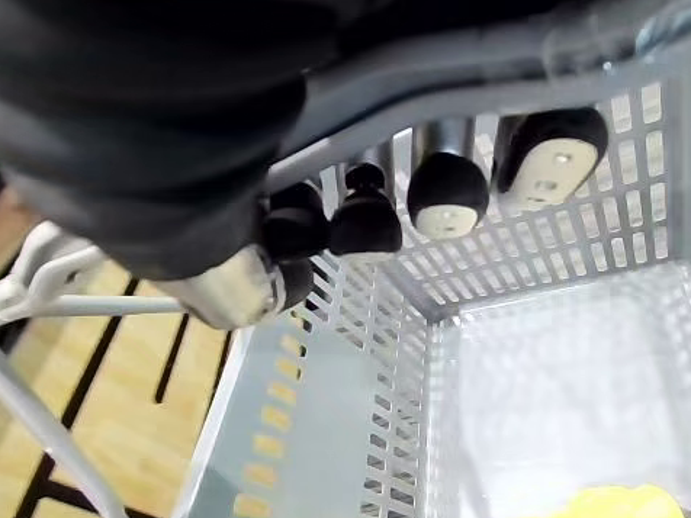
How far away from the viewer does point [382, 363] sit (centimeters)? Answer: 34.4 cm, roughly.
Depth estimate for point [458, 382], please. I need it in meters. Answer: Around 0.369 m.
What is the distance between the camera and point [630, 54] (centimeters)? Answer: Maybe 5.8 cm.
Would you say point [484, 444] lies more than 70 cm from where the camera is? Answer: No.
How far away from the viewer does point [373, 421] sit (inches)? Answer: Looks like 12.6 in.
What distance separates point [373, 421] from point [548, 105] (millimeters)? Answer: Around 292 mm, point to point.
